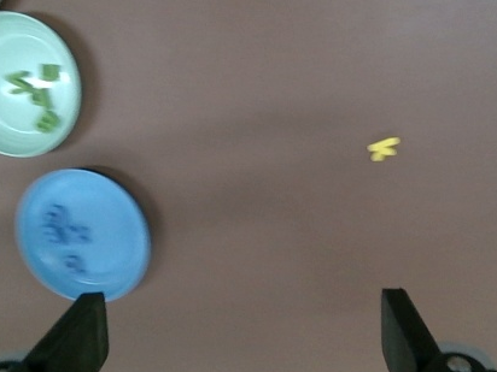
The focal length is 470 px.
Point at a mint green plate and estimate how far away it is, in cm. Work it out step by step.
Pixel: (1, 113)
Opposite edges: (13, 12), (13, 155)
Size in the image = 155 − 12 = 143 px
Actual size ≈ 19.8 cm
Distance from the camera = focal length × actual size / size in the image = 470 × 19.8 / 143 = 65.1 cm
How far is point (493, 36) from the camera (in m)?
0.542
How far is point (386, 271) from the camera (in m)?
0.612
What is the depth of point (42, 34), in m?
0.628
